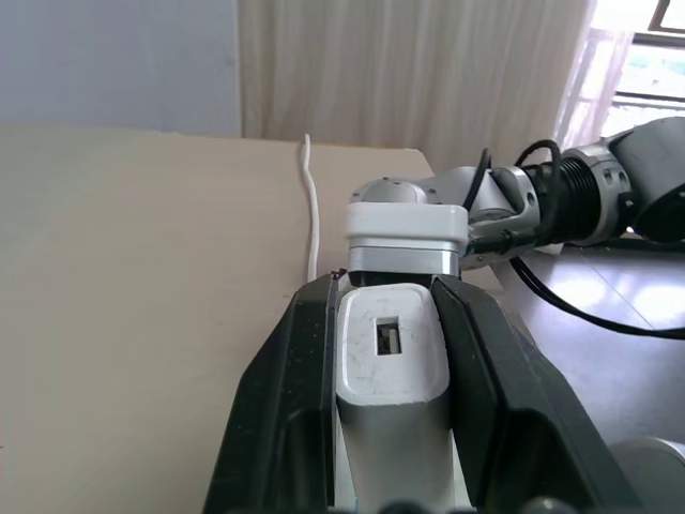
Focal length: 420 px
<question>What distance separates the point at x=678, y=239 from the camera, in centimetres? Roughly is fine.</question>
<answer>28 centimetres or so.</answer>
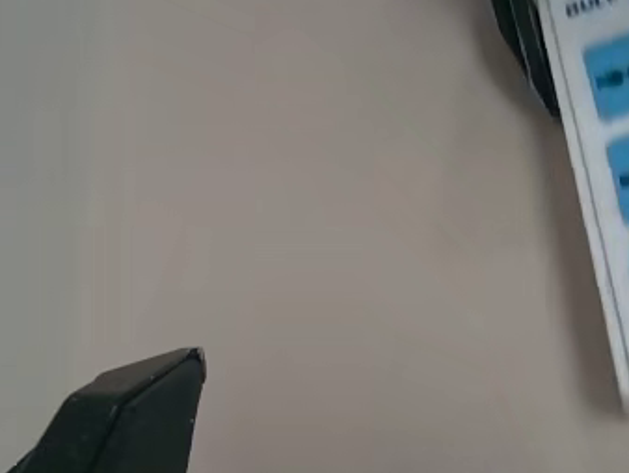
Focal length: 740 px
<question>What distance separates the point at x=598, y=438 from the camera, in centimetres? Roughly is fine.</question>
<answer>23 centimetres or so.</answer>
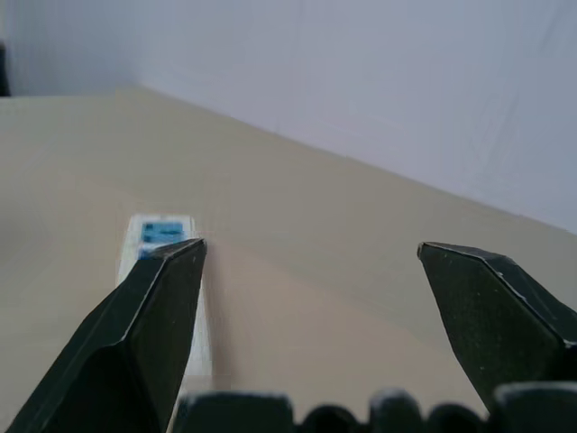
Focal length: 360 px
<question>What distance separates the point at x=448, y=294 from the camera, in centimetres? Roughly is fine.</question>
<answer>9 centimetres or so.</answer>
